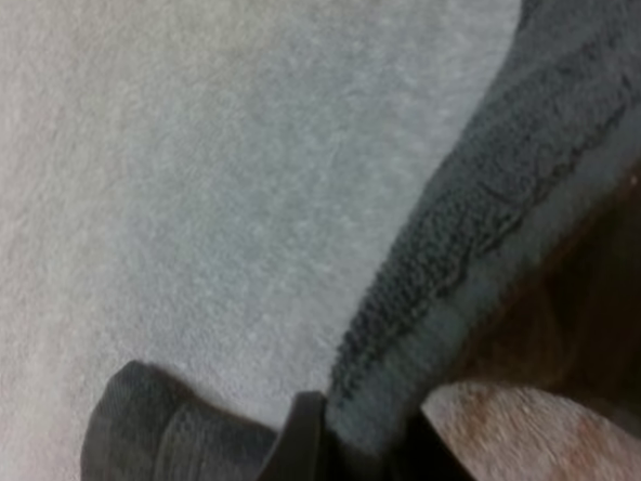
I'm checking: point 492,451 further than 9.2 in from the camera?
Yep.

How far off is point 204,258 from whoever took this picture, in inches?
14.5 in.

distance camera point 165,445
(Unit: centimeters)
35.1 cm.

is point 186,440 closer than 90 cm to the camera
Yep.

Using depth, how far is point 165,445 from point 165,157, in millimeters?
158 mm.

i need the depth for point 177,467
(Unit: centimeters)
34.9 cm.

